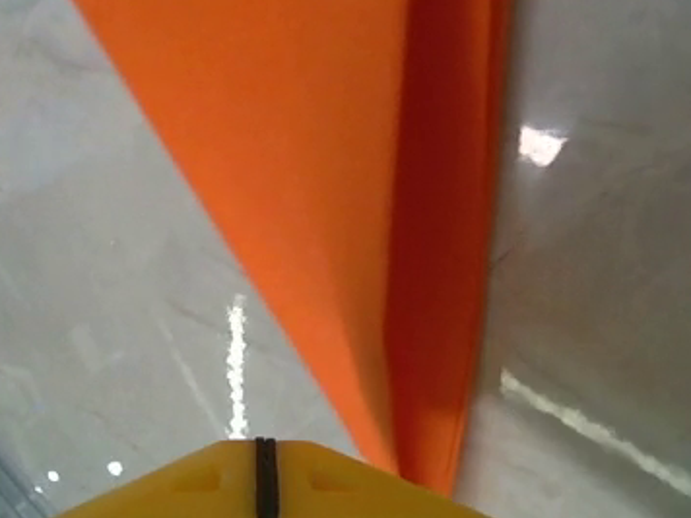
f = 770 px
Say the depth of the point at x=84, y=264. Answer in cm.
I'd estimate 16.8 cm.

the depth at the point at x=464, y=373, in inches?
Looks like 3.9 in.

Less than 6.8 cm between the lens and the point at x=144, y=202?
No.

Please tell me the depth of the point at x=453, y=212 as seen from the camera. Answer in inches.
Its depth is about 3.5 in.

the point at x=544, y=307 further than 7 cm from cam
Yes.

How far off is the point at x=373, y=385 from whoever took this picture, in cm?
Maybe 11.3 cm.

